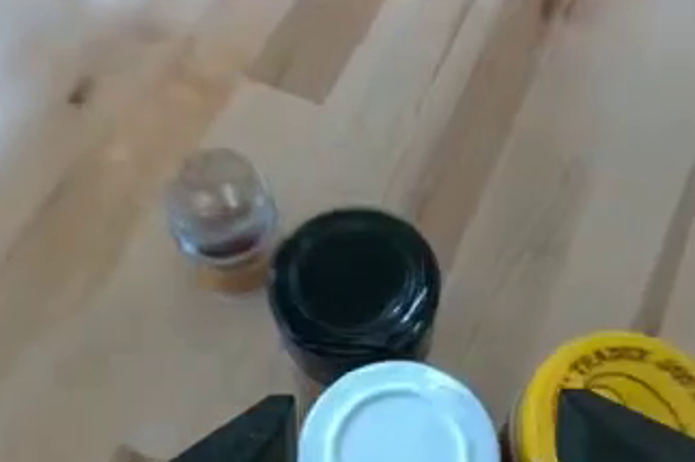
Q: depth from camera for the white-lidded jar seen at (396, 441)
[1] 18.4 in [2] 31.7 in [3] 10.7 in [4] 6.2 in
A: 4
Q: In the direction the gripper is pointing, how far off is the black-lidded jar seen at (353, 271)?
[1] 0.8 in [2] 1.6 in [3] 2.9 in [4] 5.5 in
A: 3
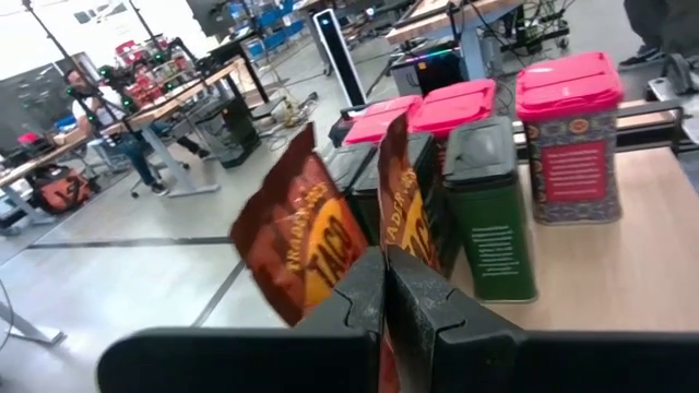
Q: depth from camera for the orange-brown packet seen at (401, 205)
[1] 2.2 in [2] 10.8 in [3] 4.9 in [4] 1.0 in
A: 3
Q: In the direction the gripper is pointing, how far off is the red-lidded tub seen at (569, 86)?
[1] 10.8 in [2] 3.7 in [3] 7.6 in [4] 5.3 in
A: 2
